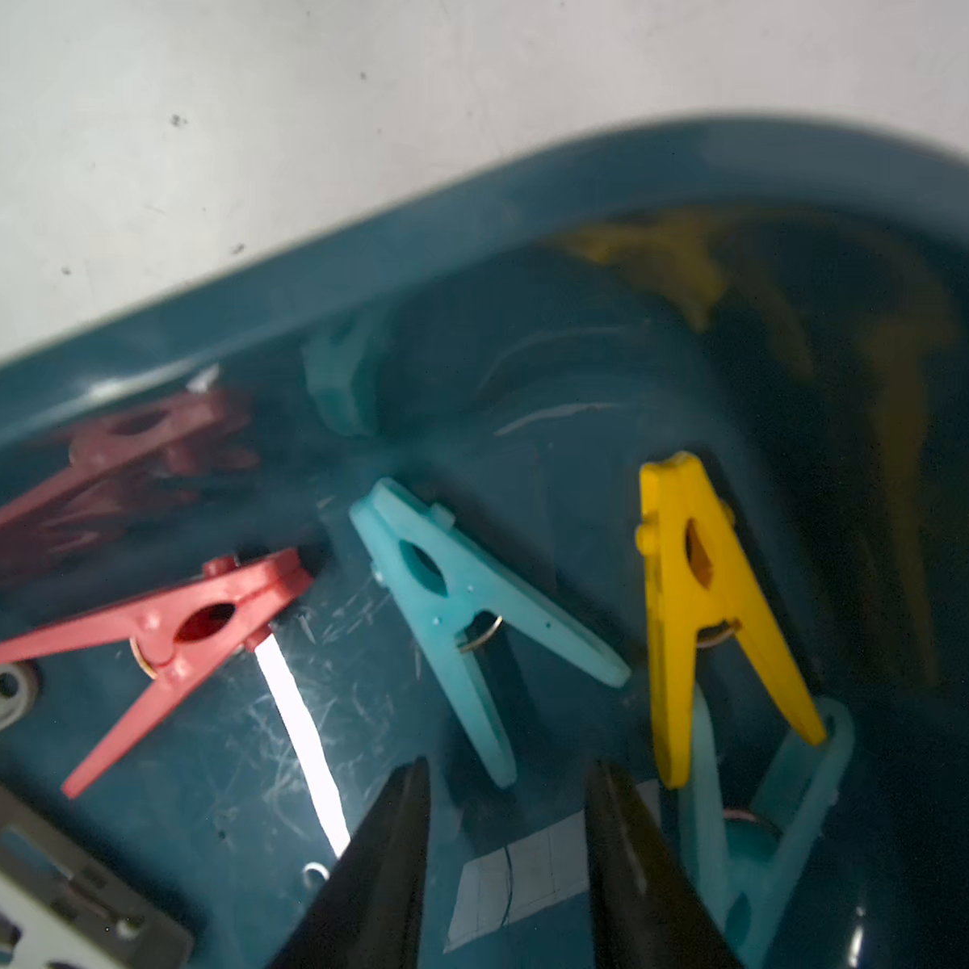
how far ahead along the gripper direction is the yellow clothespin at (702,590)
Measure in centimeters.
1.8 centimeters
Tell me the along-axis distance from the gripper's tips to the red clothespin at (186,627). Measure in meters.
0.014 meters
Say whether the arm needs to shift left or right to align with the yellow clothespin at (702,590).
Right
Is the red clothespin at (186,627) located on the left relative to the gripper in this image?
Yes
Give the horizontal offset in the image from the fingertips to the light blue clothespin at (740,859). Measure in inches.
Right 1.7 inches
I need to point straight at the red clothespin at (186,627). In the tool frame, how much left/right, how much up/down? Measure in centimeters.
Left 6.0 centimeters, then up 2.3 centimeters
